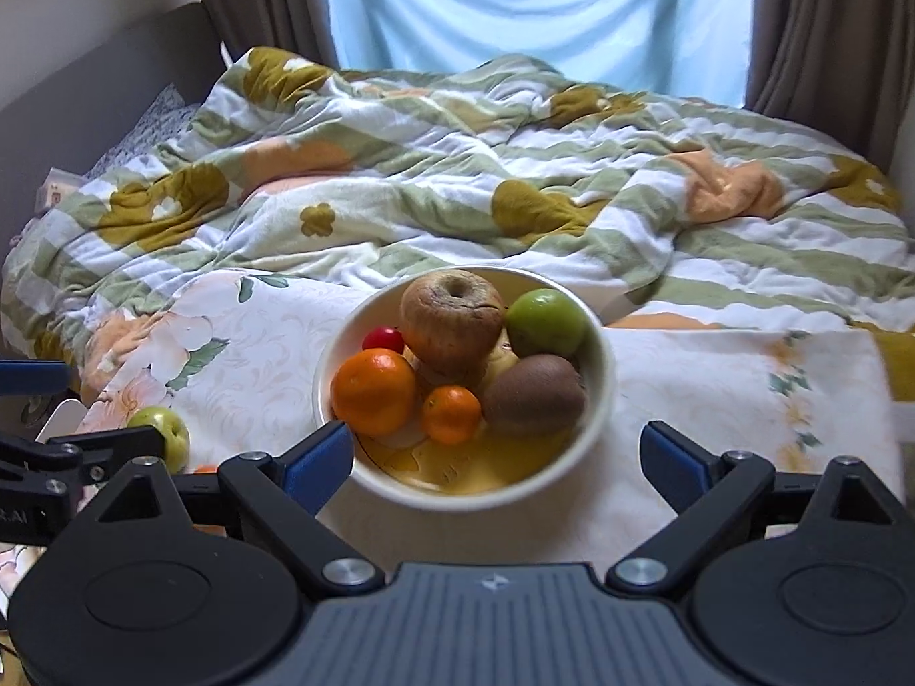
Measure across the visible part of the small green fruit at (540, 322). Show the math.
Actual span ≈ 5.4 cm
Endpoints: (505, 322), (587, 323)
Span in the image = √((587 - 505)² + (323 - 322)²) = 82 px
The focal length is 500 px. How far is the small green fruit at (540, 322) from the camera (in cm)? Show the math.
Depth = focal length · actual span / span in the image = 500 · 5.4 / 82 = 32.9 cm
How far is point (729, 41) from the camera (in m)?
1.154
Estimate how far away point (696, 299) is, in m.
0.630
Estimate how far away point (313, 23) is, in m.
1.274
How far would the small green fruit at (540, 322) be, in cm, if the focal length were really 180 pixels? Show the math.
Depth = focal length · actual span / span in the image = 180 · 5.4 / 82 = 11.9 cm
